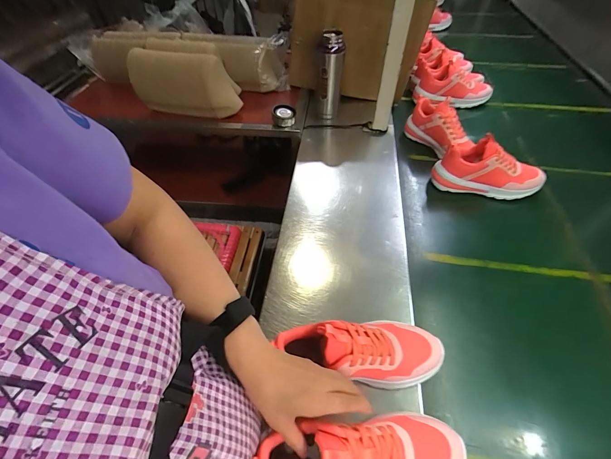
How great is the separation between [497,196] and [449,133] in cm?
20.6

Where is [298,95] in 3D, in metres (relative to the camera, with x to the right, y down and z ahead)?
(-0.024, -0.452, 1.010)

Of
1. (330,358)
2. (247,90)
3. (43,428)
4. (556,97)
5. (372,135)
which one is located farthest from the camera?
(556,97)

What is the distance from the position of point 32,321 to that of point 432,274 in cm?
72.5

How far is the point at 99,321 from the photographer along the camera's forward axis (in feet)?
0.60

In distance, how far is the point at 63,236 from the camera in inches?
7.47

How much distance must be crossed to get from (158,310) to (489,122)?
1.17m

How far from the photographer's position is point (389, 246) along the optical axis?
24.57 inches

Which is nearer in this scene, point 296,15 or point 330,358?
point 330,358

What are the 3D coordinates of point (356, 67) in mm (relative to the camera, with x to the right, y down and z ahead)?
(158, -501, 922)

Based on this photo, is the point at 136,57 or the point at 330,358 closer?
the point at 330,358

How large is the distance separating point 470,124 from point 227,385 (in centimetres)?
112.2

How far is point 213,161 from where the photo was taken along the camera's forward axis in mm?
1295

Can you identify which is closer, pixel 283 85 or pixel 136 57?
pixel 136 57

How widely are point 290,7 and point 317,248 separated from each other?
4.070 feet

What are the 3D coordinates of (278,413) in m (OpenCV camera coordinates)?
(-0.029, 0.192, 0.311)

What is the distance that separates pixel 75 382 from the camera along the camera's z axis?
161mm

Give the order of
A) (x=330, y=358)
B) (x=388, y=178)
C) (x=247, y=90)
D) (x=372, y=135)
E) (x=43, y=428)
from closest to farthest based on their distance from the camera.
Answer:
(x=43, y=428), (x=330, y=358), (x=388, y=178), (x=372, y=135), (x=247, y=90)

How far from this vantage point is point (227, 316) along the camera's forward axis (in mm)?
310

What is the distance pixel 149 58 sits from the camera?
803 millimetres

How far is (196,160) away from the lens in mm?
1270

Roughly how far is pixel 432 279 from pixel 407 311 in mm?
238

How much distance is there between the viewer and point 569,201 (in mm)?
1028
